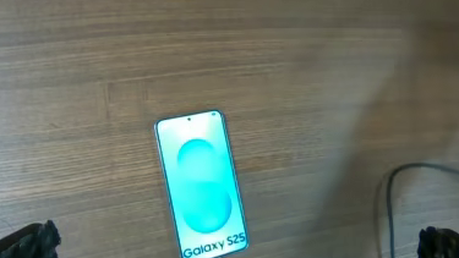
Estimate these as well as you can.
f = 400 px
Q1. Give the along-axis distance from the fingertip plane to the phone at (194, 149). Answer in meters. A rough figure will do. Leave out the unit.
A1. 0.27

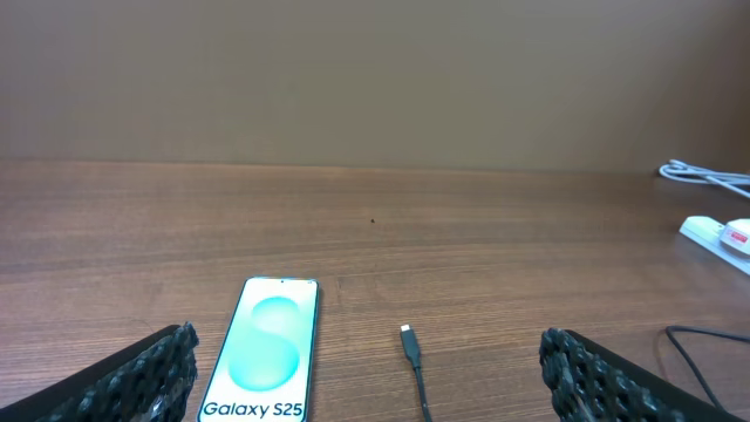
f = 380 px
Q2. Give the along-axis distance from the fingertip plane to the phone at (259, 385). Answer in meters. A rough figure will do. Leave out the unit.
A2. 0.11

